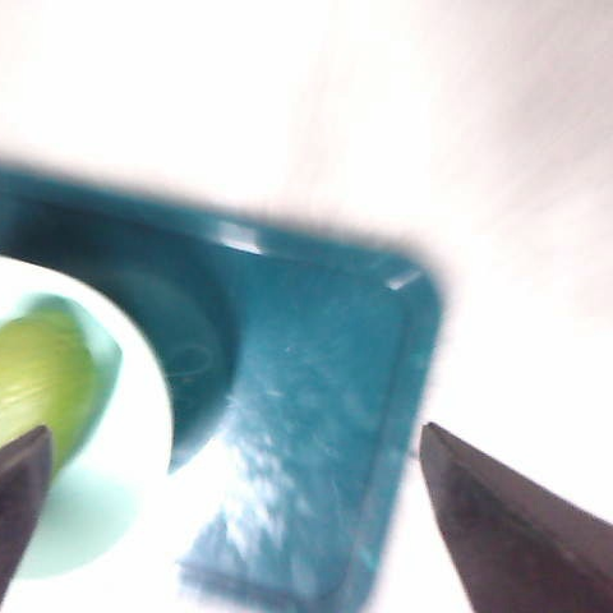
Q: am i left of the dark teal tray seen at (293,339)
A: Yes
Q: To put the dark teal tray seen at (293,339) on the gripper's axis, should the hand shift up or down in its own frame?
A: down
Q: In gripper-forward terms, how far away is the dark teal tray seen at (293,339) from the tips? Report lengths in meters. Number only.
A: 0.106
